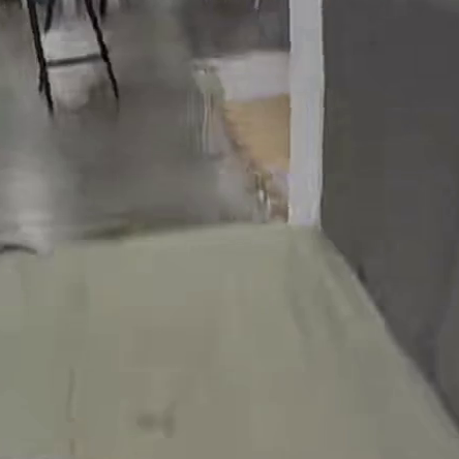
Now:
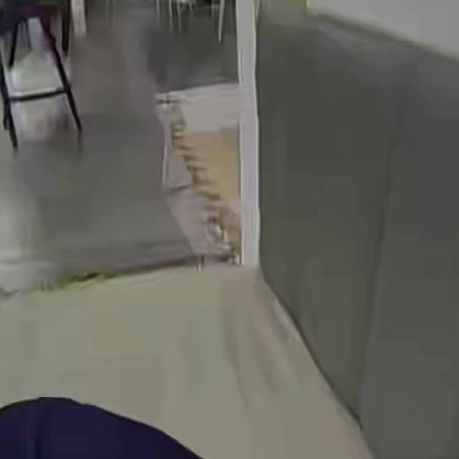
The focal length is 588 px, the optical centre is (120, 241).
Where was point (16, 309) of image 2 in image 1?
[63, 261]
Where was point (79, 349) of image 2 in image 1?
[133, 302]
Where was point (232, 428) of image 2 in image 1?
[294, 384]
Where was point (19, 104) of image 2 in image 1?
[55, 69]
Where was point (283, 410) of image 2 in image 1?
[351, 367]
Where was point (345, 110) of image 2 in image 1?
[427, 46]
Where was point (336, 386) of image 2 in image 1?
[405, 342]
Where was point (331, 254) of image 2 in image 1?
[406, 201]
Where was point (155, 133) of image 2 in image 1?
[193, 101]
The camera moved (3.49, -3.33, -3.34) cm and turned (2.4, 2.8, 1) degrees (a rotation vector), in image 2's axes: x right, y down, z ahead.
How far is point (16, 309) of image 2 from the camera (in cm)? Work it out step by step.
In image 1: (63, 261)
Lens distortion: small
Corrected for the turn = (63, 261) rotated by (-2.4, -2.8, -1) degrees = (34, 287)
Shift in y = 287 - 309 = -22 px
Pixels from centre = 287 - 241 = 46 px
Depth = (focal length * move down - pixels from centre * move ahead) / shift = (588 * (-3.33) - 46 * (-3.34)) / (-22) = (-1958.04 - (-153.64)) / (-22) = -1804.4 / (-22) = 82.0 cm
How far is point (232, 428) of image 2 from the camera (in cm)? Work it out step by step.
In image 1: (294, 384)
Lens distortion: too large to triangulate
Estimated depth ≈ 58.4 cm
